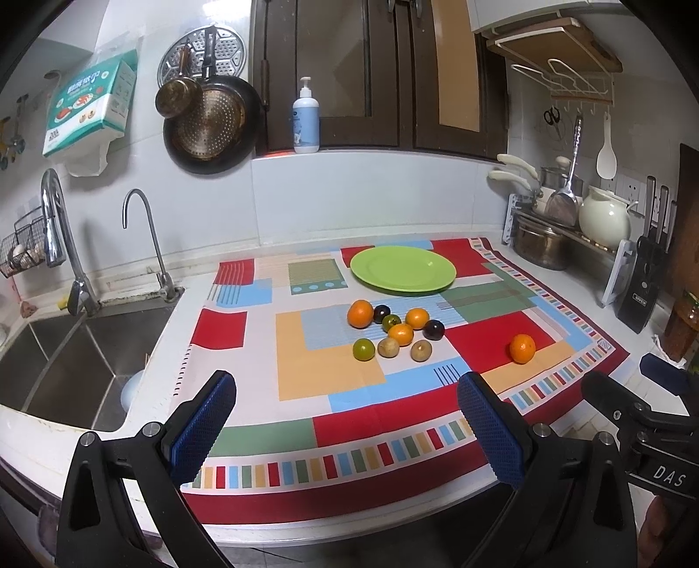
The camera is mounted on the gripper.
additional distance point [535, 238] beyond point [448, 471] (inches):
15.1
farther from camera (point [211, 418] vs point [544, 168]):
point [544, 168]
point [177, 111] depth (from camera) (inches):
13.7
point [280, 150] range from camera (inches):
22.1
